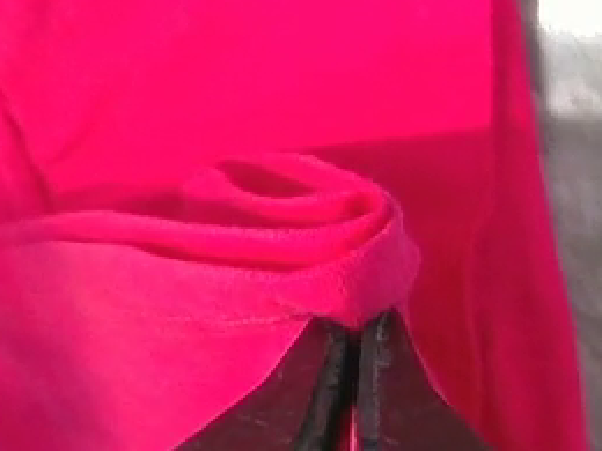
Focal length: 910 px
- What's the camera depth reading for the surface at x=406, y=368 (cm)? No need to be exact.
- Approx. 11 cm.
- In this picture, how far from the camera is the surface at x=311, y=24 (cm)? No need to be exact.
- Approx. 22 cm.
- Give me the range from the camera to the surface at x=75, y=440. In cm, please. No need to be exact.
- Approx. 30 cm.
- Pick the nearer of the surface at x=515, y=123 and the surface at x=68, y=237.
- The surface at x=515, y=123.
